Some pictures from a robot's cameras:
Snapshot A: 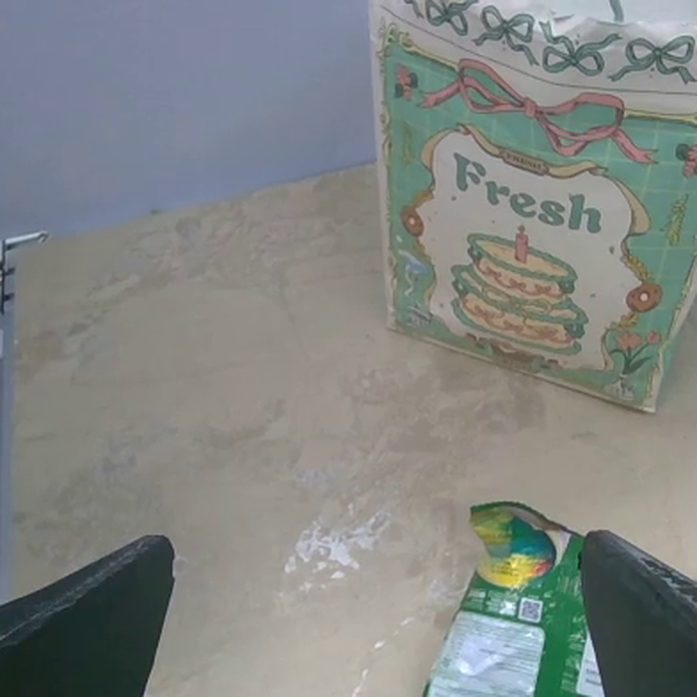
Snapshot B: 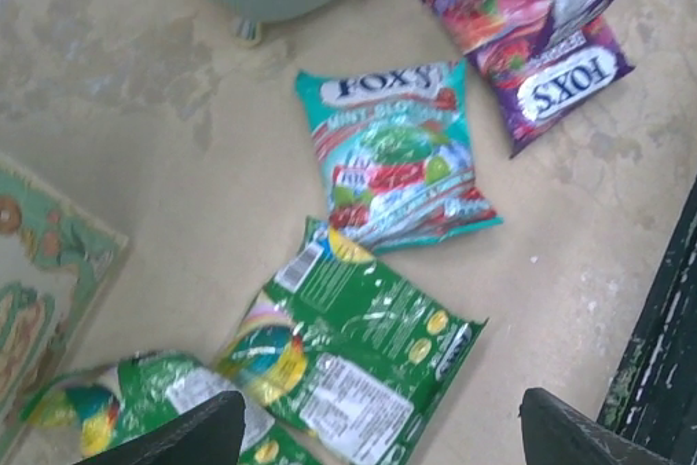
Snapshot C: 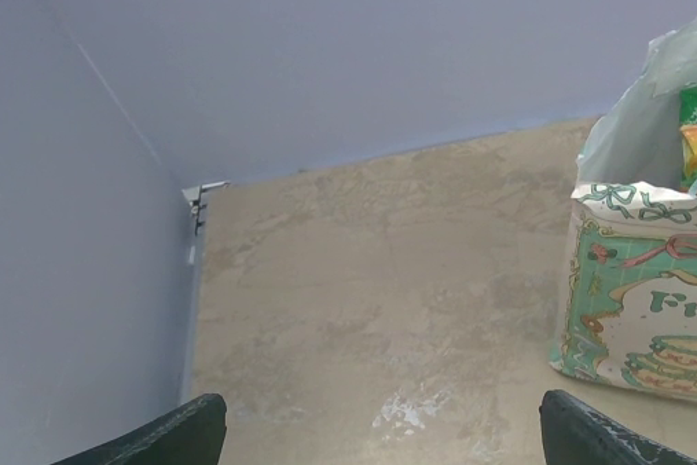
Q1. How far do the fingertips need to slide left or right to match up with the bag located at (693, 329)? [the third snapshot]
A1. 7.8 in to the right.

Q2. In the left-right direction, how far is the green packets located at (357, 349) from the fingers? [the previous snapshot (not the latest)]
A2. 1.1 in to the left.

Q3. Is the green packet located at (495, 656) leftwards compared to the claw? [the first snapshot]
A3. No.

